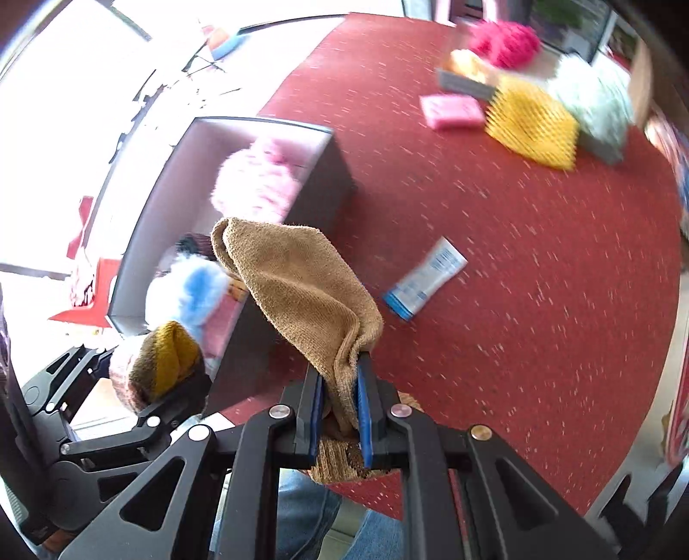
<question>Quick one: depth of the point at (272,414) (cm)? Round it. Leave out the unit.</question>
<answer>7</answer>
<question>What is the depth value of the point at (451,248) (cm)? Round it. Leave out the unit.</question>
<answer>24</answer>
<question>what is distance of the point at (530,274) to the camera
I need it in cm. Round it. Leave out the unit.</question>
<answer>22</answer>
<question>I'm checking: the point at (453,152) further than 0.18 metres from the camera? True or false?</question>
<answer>True.</answer>
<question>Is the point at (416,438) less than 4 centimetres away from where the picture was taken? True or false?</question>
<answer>False.</answer>
